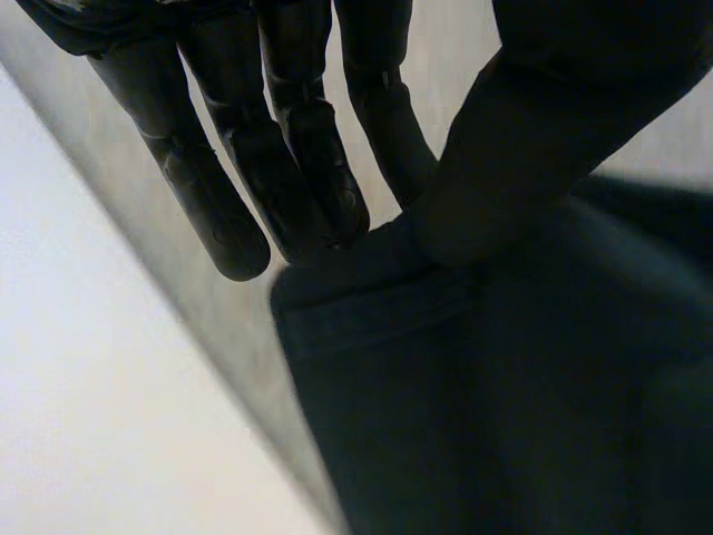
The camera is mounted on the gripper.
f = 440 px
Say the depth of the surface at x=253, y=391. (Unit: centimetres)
about 62.0 centimetres
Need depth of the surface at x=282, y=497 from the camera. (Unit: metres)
about 0.597 metres
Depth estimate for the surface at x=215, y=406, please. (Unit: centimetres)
about 59.0 centimetres
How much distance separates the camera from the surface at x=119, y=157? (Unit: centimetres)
about 60.4 centimetres
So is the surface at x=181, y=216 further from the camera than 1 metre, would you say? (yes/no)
no
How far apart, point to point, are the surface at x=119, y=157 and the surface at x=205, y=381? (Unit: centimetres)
about 33.3 centimetres
